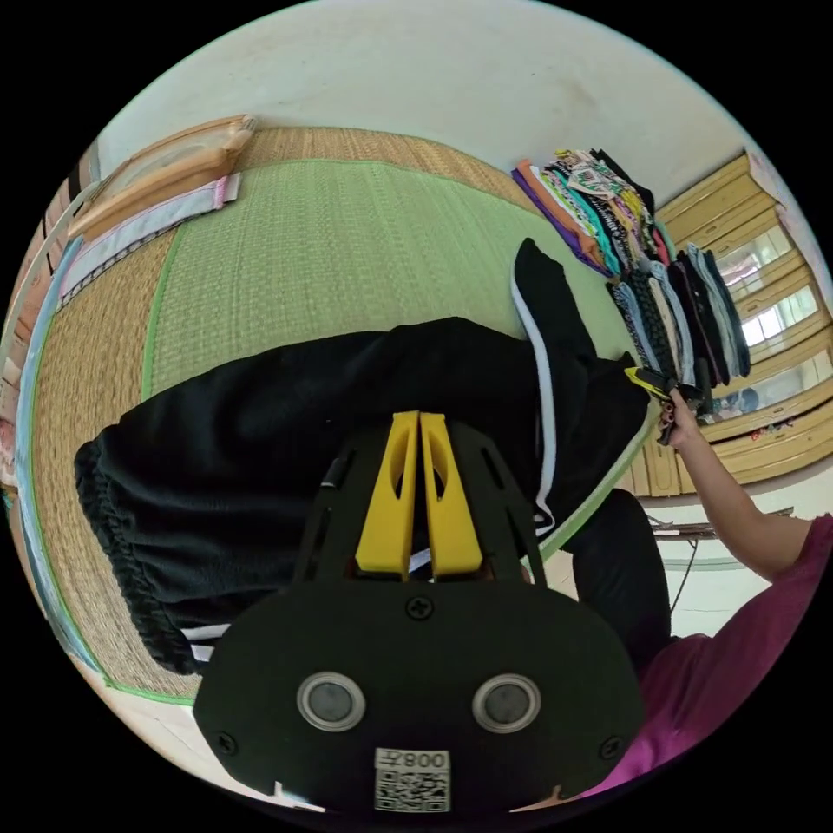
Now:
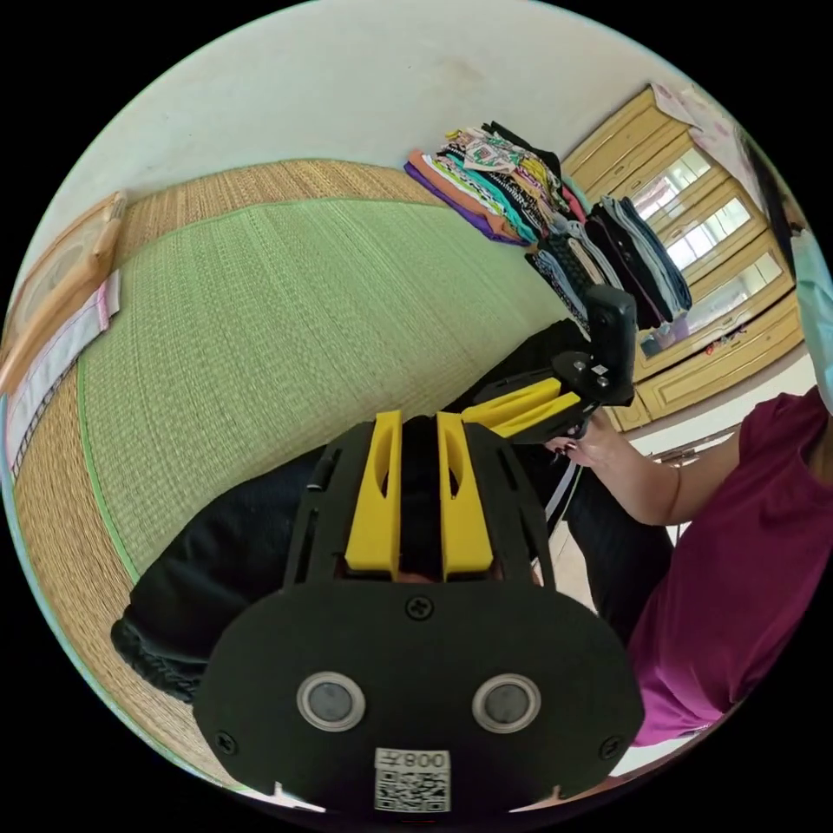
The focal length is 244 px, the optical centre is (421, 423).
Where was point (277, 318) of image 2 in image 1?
[378, 247]
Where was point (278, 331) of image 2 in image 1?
[377, 256]
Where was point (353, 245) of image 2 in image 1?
[456, 218]
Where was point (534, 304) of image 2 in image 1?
[605, 327]
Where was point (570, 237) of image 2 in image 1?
[652, 276]
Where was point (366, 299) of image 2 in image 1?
[458, 261]
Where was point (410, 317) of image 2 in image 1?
[493, 289]
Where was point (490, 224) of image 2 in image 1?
[581, 243]
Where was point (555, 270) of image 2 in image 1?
[631, 305]
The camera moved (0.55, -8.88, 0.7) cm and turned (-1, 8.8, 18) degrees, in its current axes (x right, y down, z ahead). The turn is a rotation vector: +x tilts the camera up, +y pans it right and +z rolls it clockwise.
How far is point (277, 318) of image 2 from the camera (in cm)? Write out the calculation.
In image 1: (378, 247)
Lens distortion: too large to triangulate
Depth ≈ 28.1 cm
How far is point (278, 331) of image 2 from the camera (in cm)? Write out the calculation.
In image 1: (377, 256)
Lens distortion: too large to triangulate
Depth ≈ 27.7 cm
